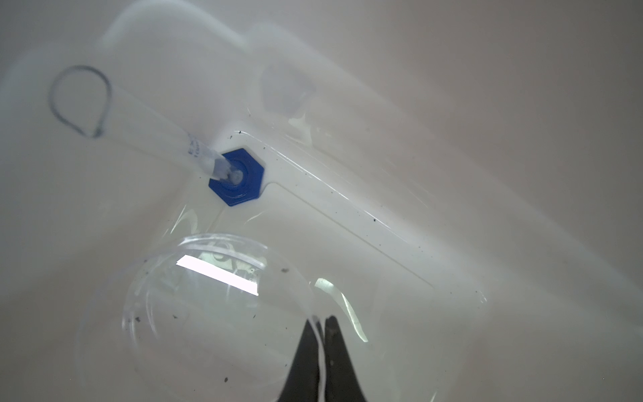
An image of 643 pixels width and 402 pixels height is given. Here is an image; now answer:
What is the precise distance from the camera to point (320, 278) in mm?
190

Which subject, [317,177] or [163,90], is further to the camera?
[317,177]

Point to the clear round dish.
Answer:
(194, 313)

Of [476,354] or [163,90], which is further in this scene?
[476,354]

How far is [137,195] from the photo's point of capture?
0.132 m

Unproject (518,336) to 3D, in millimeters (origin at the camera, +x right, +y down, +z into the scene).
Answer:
(155, 98, 176)

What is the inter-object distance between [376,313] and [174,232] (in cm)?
17.9

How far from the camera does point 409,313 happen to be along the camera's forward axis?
0.200 metres

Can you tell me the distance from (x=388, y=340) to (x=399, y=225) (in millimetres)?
95

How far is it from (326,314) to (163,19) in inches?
7.79

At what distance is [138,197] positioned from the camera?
5.30 inches

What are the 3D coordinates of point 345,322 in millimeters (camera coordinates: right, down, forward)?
(22, 97, 193)

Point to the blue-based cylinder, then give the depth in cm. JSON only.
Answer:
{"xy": [236, 178], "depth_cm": 18.0}

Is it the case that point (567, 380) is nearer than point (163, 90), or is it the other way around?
point (163, 90)

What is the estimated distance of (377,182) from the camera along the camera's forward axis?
0.645 ft

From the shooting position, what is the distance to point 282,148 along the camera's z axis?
0.185 metres

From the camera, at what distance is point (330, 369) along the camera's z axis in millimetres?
66

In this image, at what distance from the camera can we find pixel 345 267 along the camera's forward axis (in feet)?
0.632

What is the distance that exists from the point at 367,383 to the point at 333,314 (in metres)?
0.066
